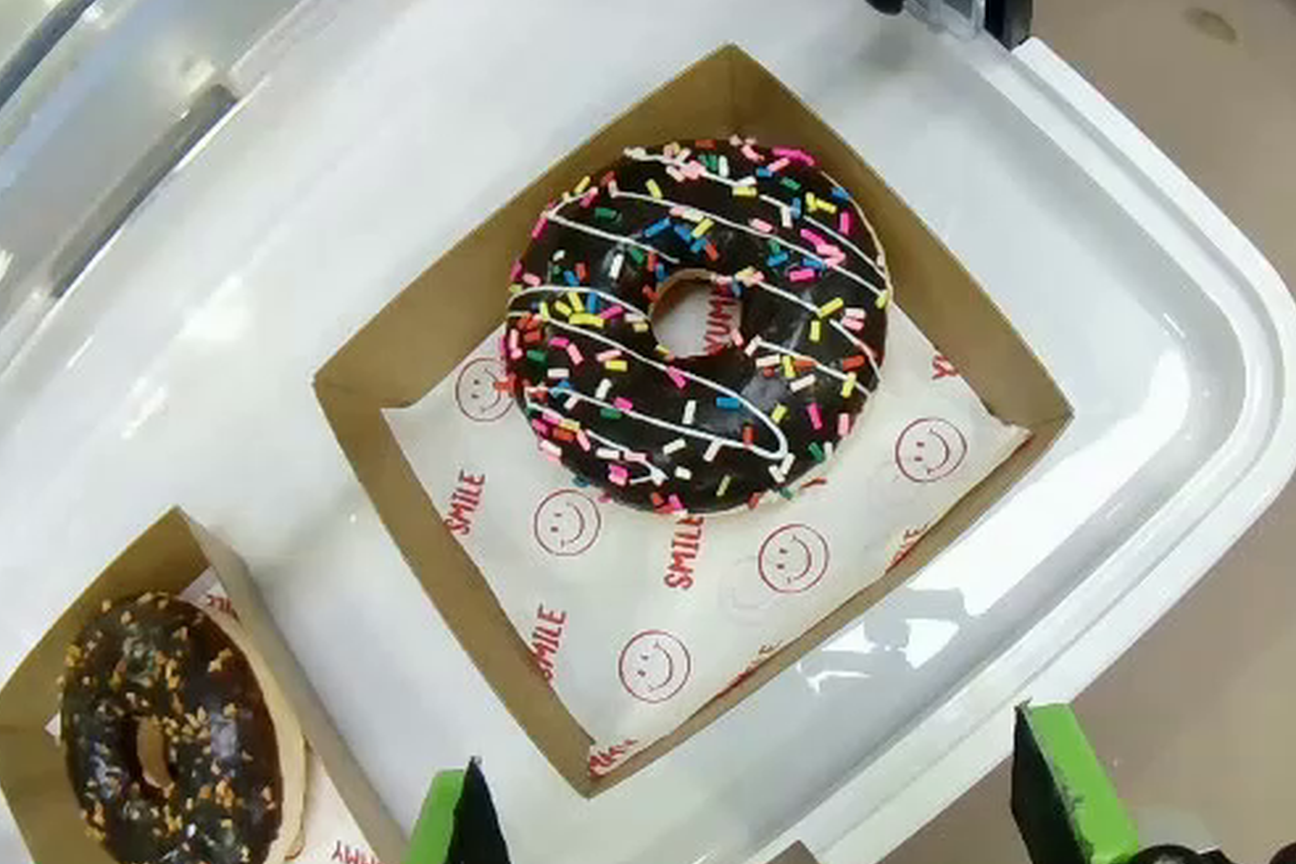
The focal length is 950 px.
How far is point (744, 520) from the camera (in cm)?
22.9
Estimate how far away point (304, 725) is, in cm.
22.9
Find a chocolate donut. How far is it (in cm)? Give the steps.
Location: (707, 433)
Opposite edges: (509, 305), (884, 345)
Span in the image = sqrt((884 - 509)**2 + (345 - 305)**2) = 377 px
Physical span ~ 8.8 cm
Depth = focal length * physical span / span in the image = 950 * 8.8 / 377 = 22.2 cm
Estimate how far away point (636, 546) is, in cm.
23.2
